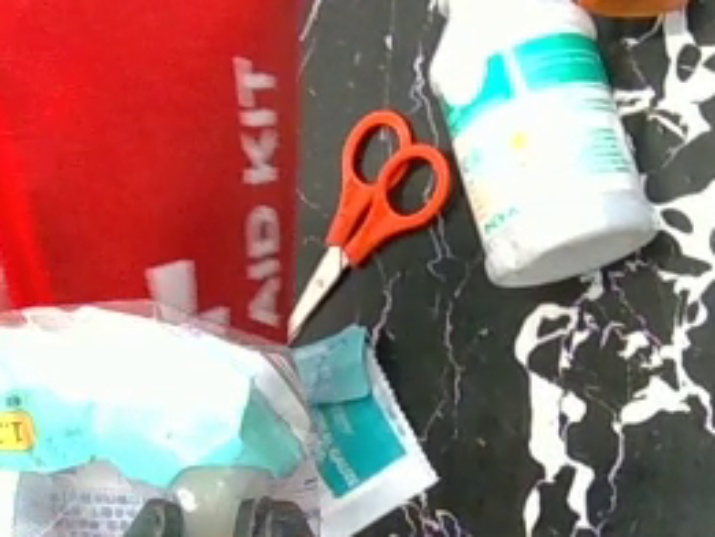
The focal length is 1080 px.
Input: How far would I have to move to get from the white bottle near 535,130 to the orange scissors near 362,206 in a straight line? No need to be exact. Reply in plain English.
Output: Roughly 9 centimeters.
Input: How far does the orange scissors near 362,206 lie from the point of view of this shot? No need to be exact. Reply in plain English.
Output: It's 36 centimeters away.
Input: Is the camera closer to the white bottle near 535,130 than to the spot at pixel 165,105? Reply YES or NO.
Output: NO.
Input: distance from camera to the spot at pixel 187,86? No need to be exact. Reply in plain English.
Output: It's 22 centimeters away.
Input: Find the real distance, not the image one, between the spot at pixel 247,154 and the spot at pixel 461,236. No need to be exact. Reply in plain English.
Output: Roughly 12 centimeters in a straight line.
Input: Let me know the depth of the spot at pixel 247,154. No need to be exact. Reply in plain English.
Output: It's 23 centimeters away.
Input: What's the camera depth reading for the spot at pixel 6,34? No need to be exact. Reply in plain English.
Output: Its depth is about 20 centimeters.
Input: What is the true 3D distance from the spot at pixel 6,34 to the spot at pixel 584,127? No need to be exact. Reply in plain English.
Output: 15 centimeters or so.
